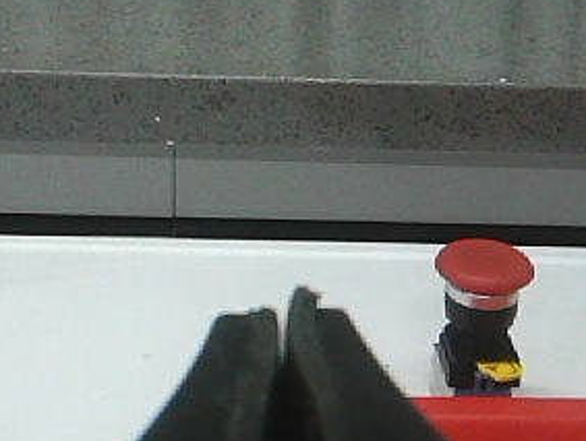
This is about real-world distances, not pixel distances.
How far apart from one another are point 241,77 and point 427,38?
0.455 ft

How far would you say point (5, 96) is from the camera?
539 millimetres

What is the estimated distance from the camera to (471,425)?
39.3 centimetres

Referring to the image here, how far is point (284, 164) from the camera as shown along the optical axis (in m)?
0.57

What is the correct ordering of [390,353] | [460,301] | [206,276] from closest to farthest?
[460,301]
[390,353]
[206,276]

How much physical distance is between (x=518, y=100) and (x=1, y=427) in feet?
1.01

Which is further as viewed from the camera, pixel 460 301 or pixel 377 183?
pixel 377 183

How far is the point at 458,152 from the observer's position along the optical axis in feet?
1.83

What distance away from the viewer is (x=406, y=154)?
56.1cm

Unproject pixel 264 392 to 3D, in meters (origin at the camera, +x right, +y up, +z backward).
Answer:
(-0.003, -0.017, -0.104)

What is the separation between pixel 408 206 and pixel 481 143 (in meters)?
0.06

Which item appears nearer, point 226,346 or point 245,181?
point 226,346

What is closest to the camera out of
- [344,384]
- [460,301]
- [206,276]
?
[344,384]

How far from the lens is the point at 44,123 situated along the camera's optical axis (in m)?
0.55

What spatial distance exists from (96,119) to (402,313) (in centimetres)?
19.3

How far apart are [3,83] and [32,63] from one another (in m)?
0.02

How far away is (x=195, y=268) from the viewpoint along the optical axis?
0.55 meters

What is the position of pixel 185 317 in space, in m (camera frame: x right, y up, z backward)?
(-0.053, -0.048, -0.505)

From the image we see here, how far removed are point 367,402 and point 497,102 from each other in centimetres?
46.5

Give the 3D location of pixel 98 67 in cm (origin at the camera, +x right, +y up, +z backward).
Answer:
(-10.5, 8.3, -54.3)

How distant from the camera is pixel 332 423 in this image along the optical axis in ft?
0.30

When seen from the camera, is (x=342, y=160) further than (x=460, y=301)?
Yes

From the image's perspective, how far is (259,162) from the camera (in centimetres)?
56.4
